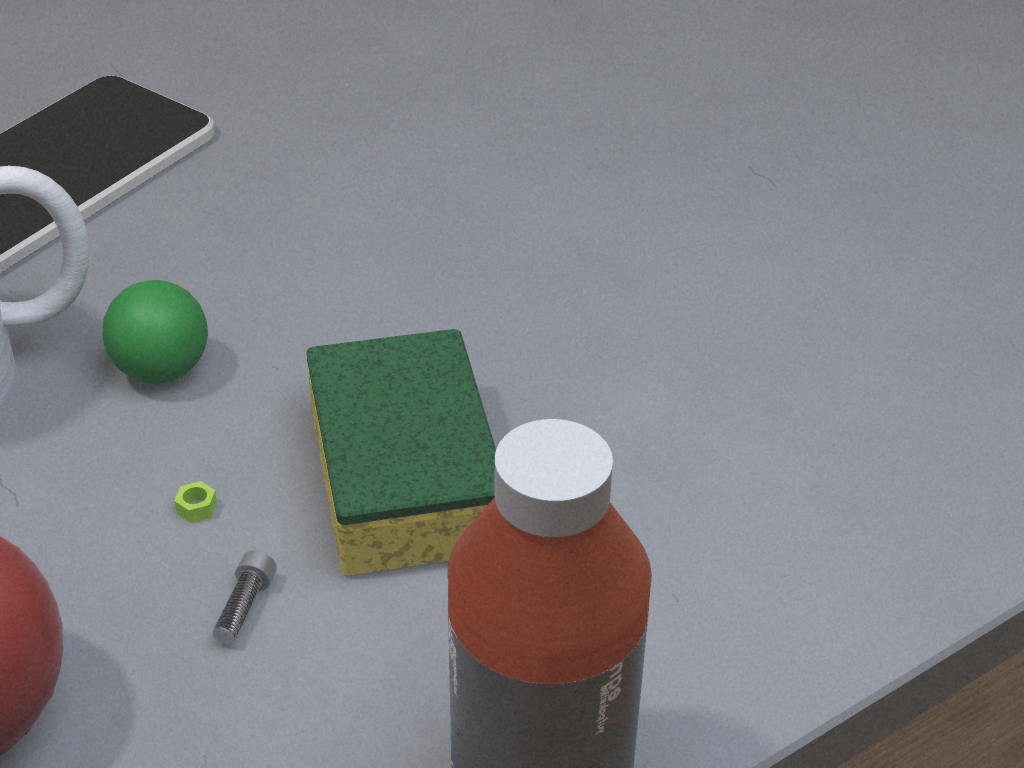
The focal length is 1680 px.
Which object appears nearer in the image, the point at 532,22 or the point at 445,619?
the point at 445,619

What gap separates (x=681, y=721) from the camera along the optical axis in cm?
53.6

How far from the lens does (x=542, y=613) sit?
1.418ft

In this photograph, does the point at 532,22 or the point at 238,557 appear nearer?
the point at 238,557

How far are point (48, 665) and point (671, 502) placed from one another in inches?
8.96

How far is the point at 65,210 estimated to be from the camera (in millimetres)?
619

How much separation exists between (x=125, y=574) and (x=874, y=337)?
0.310m

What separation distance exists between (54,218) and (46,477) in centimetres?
9.5

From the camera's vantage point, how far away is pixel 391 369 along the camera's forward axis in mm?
615

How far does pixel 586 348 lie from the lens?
2.215ft

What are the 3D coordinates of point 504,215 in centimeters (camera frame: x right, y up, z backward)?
(-0.3, 7.4, -74.3)

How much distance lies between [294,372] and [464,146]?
17.4cm

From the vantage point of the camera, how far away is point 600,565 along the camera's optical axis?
1.423 ft

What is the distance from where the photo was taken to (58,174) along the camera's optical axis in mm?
749

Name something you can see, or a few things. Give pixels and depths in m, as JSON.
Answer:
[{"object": "ball", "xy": [154, 331], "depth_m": 0.629}, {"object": "sponge", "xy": [400, 447], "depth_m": 0.584}]

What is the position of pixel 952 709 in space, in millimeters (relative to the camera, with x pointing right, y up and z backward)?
(375, -277, -1433)

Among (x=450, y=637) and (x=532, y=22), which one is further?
(x=532, y=22)

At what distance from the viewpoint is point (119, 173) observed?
75.0 centimetres
